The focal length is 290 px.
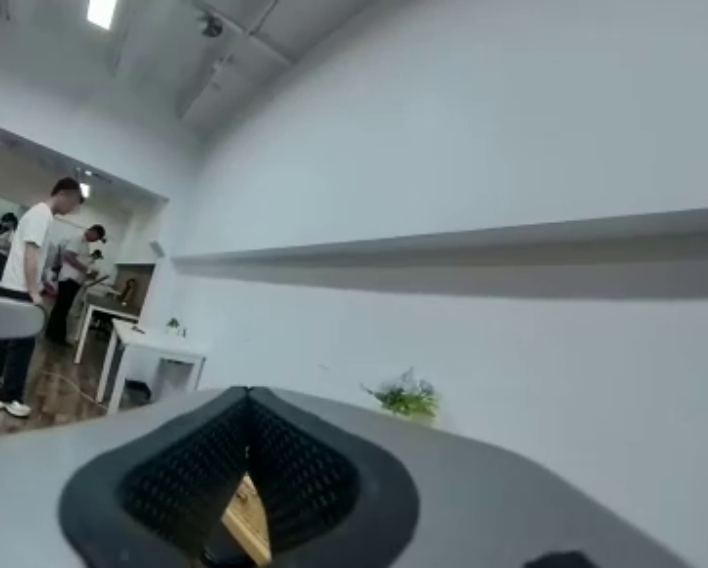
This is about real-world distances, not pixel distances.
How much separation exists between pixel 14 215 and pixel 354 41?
5.952m

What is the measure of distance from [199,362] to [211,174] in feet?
5.742

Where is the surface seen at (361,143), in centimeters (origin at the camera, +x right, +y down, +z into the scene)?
(5.8, -60.0, 121.6)

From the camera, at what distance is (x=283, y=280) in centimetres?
155.9

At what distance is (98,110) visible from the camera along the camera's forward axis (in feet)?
6.108

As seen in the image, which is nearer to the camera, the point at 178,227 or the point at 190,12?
the point at 190,12

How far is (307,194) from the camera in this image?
1.372 meters

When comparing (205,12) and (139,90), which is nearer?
(205,12)

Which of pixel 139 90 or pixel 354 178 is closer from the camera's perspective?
pixel 354 178

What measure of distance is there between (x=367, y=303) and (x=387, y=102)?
85.7 centimetres

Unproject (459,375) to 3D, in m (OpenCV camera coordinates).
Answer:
(0.328, 0.278, 0.929)

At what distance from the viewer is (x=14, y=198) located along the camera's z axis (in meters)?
2.680

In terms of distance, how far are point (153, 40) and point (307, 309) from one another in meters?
2.615

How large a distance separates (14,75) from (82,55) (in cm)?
75.4

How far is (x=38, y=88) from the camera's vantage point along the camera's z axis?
1327 mm

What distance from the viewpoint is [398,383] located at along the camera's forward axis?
2.893ft

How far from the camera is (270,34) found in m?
1.655

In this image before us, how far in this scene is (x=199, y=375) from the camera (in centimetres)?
181.0

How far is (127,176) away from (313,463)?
10.827ft

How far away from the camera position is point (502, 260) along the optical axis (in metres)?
0.934

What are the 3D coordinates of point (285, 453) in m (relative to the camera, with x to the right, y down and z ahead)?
(-0.019, 0.056, 0.089)
